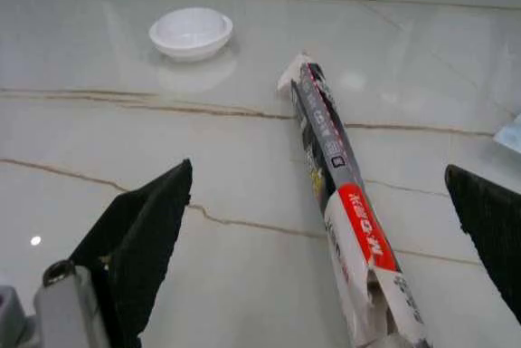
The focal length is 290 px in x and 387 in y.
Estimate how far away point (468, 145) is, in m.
0.23
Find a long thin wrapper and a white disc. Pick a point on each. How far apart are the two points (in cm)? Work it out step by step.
Long thin wrapper: pixel (348, 223), depth ≈ 13.8 cm
White disc: pixel (192, 33), depth ≈ 37.0 cm
Gap across the image ≈ 20.9 cm
Depth gap = 37.0 − 13.8 = 23.2 cm
Straight-line distance = √(gap across the image² + depth gap²) = √(20.9² + 23.2²) = 31.2 cm
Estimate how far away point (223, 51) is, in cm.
34.6
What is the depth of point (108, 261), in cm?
7.2
